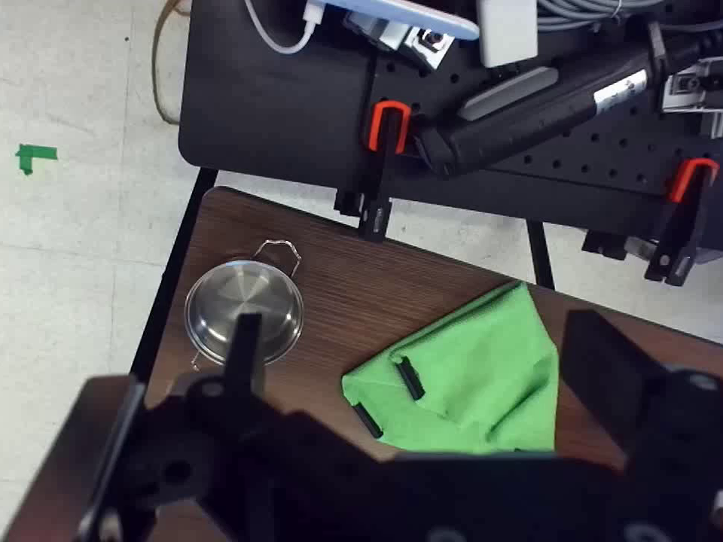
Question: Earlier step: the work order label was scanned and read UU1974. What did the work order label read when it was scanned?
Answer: UU1974

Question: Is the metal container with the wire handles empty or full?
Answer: Empty

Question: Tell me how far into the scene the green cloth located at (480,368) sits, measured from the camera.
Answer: roughly 534mm

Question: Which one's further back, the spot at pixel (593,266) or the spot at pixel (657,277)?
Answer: the spot at pixel (593,266)

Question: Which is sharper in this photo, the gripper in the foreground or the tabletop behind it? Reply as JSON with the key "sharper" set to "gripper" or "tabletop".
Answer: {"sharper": "tabletop"}

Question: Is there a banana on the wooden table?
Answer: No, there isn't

